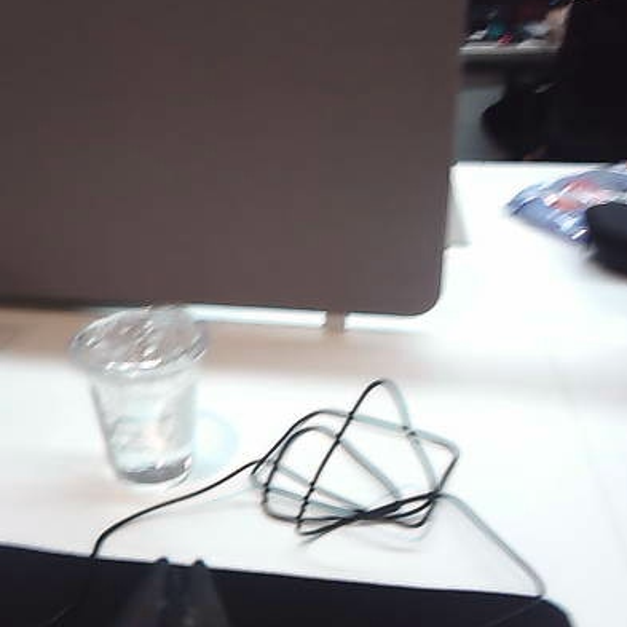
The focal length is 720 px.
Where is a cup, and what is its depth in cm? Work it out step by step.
Location: (142, 391)
Opposite edges: (138, 310), (138, 484)
Span in the image = 484 − 310 = 174 px
True span ≈ 12.2 cm
Depth = focal length × true span ÷ span in the image = 720 × 12.2 ÷ 174 = 50.5 cm
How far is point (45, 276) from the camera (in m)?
0.758
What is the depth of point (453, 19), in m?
0.570
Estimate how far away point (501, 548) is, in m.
0.450
